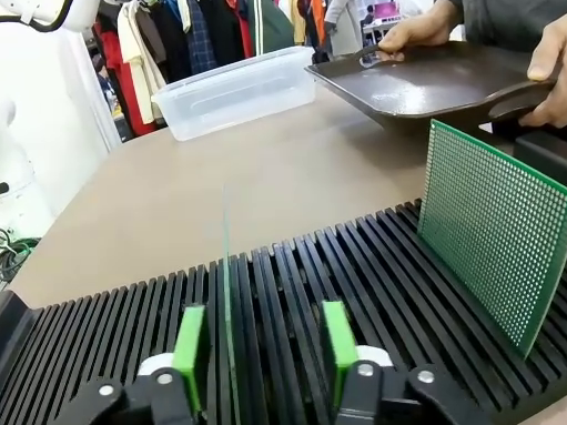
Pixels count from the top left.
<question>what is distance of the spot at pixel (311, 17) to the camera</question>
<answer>The spot at pixel (311, 17) lies at roughly 335.8 cm from the camera.</answer>
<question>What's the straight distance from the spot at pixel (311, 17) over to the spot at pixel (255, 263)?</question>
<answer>Measured in 3D, the distance from the spot at pixel (311, 17) to the spot at pixel (255, 263) is 359.7 cm.</answer>
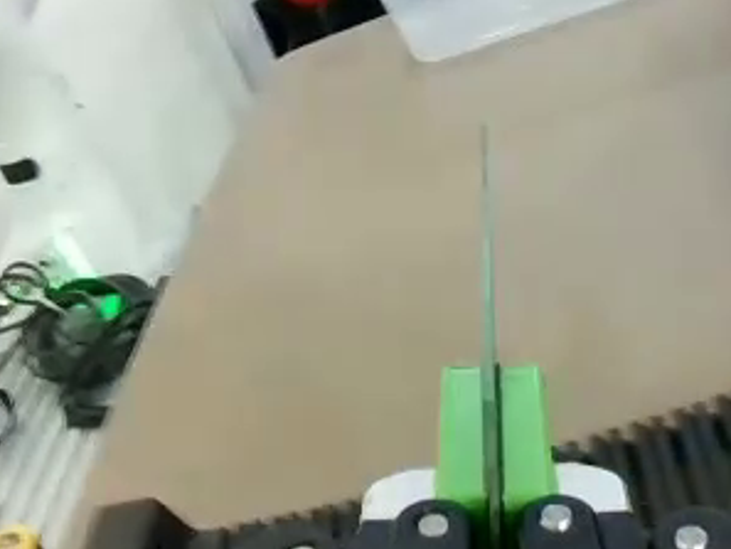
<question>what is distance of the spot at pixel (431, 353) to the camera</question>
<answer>The spot at pixel (431, 353) lies at roughly 42.3 cm from the camera.</answer>
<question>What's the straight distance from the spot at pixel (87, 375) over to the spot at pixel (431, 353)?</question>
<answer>Measured in 3D, the distance from the spot at pixel (87, 375) to the spot at pixel (431, 353) is 49.0 cm.</answer>
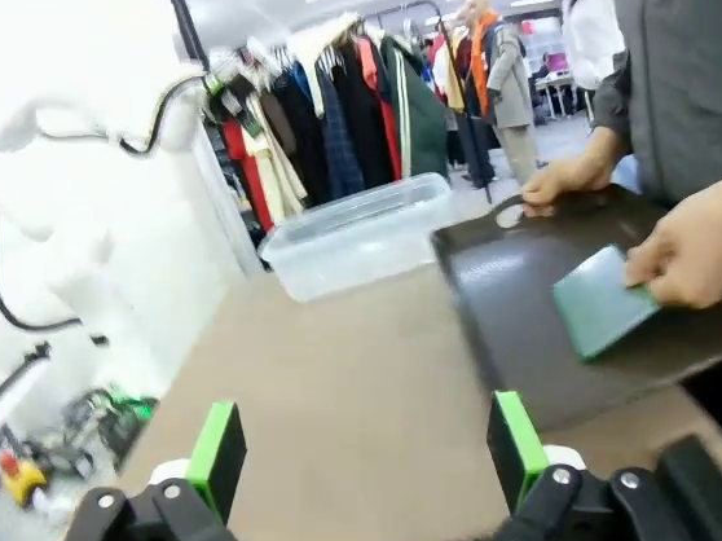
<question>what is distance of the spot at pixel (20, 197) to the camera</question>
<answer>The spot at pixel (20, 197) lies at roughly 73.8 cm from the camera.</answer>
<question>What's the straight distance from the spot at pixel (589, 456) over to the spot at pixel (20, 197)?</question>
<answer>Measured in 3D, the distance from the spot at pixel (589, 456) to the spot at pixel (20, 197) is 98.9 cm.</answer>
